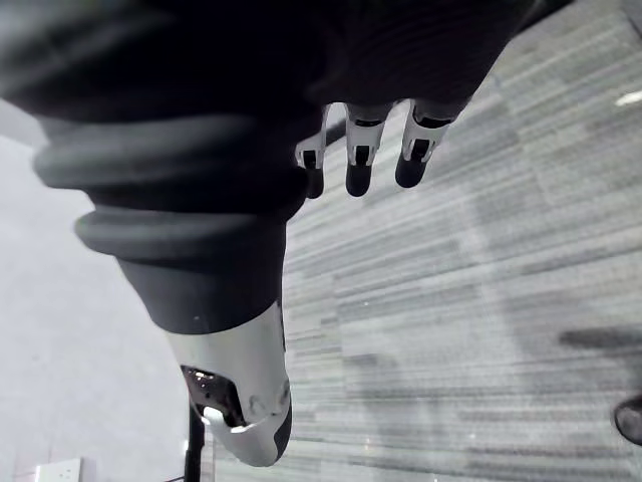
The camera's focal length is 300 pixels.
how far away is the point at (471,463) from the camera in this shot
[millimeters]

About 495 mm

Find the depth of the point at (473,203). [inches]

About 24 in

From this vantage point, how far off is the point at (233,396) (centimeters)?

About 7 cm

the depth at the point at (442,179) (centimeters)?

About 66 cm

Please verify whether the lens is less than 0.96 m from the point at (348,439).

Yes

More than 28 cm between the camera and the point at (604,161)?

Yes

